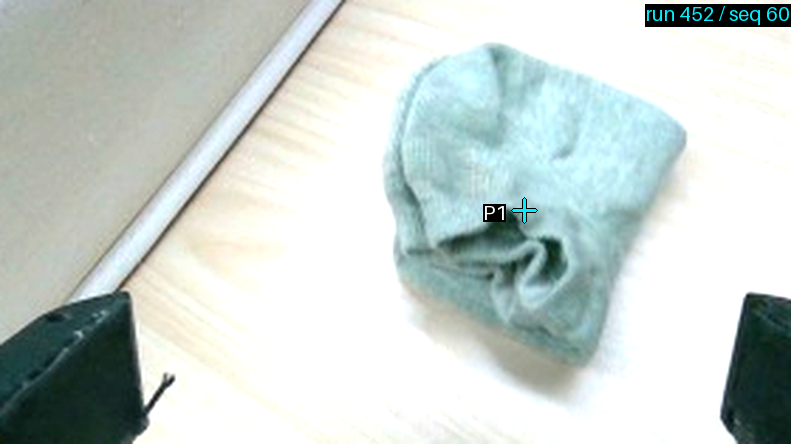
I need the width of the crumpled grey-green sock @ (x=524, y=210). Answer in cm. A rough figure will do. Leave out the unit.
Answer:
8
